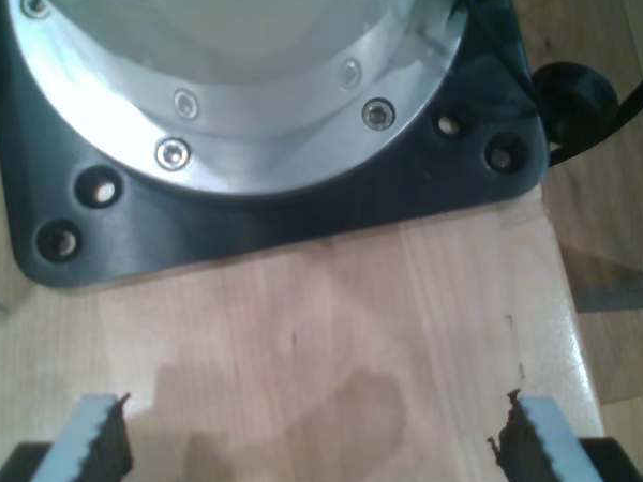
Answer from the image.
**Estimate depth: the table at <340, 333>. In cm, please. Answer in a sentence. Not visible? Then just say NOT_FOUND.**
The distance from the camera to the table at <340, 333> comes out to 17.8 cm.

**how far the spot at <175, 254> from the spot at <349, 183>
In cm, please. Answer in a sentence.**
The spot at <175, 254> and the spot at <349, 183> are 5.1 cm apart.

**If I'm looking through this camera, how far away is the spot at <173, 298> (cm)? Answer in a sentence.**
The camera sees the spot at <173, 298> at a depth of 17.9 cm.

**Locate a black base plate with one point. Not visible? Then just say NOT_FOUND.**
<254, 231>

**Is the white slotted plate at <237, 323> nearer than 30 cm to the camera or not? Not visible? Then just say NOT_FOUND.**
NOT_FOUND

